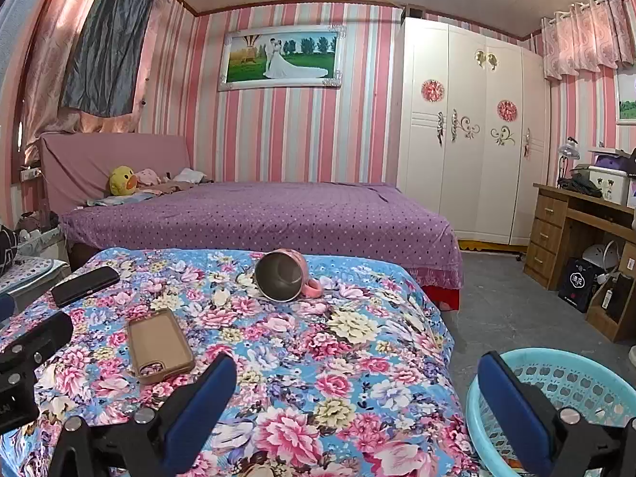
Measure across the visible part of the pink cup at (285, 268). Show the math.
Actual span ≈ 8.0 cm
Edge pixels: (283, 248), (290, 300)
Span in the image = √((290 − 283)² + (300 − 248)²) = 52 px
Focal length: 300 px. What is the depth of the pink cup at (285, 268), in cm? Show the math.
Distance from the camera = focal length × actual span / span in the image = 300 × 8.0 / 52 = 46.2 cm
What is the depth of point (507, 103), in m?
2.208
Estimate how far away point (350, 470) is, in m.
0.191
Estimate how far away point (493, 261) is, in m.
2.409
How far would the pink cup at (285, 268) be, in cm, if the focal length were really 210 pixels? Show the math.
Distance from the camera = focal length × actual span / span in the image = 210 × 8.0 / 52 = 32.3 cm
